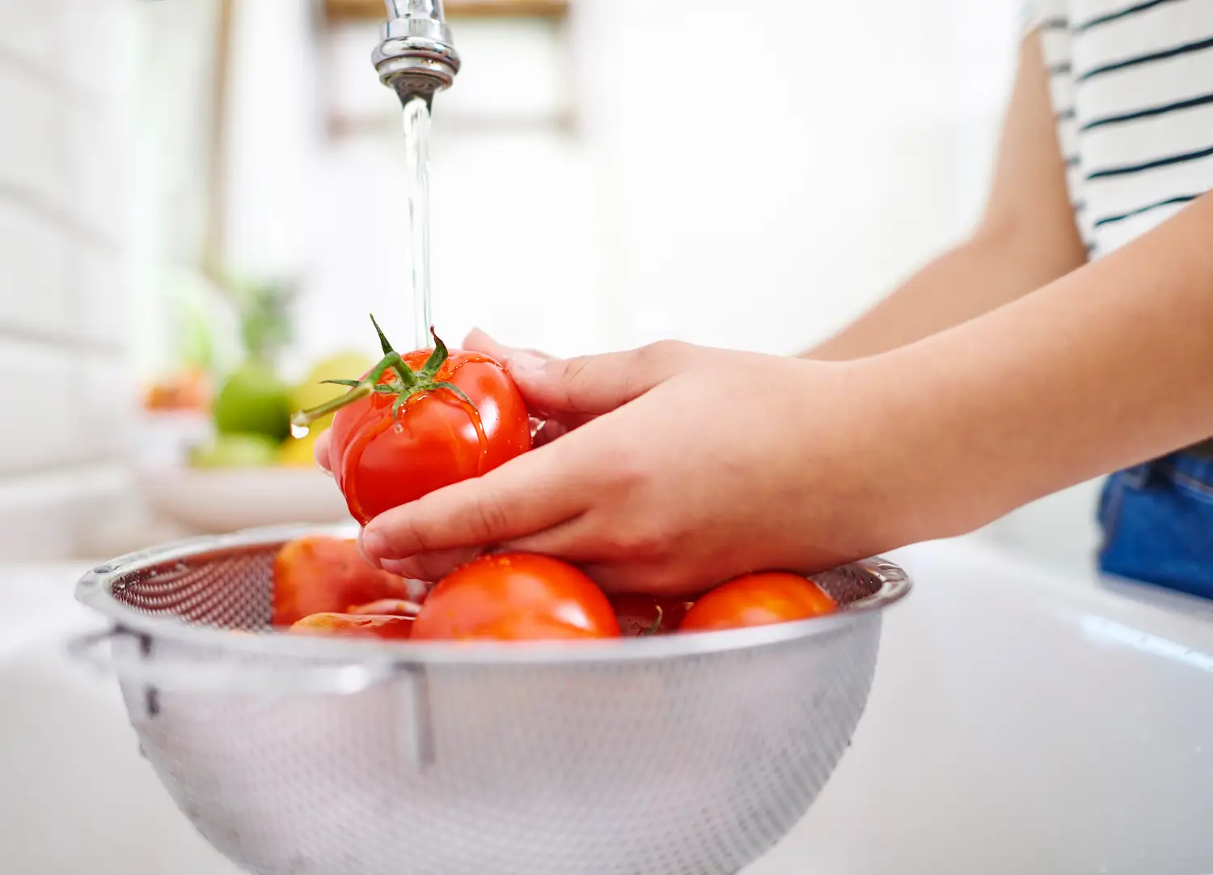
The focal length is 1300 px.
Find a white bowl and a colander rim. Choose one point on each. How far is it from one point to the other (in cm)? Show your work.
White bowl: at (243, 496), depth ≈ 82.5 cm
Colander rim: at (439, 652), depth ≈ 38.7 cm
Gap in the image plane ≈ 18.3 cm
Depth gap = 82.5 − 38.7 = 43.8 cm
Distance = √(gap in the image plane² + depth gap²) = √(18.3² + 43.8²) = 47.5 cm
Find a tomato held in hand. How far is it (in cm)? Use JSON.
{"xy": [420, 427], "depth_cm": 47.1}
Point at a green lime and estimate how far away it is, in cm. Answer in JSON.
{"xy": [237, 452], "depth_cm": 90.3}
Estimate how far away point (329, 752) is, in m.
0.417
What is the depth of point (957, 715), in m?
0.663
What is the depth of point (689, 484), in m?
0.447
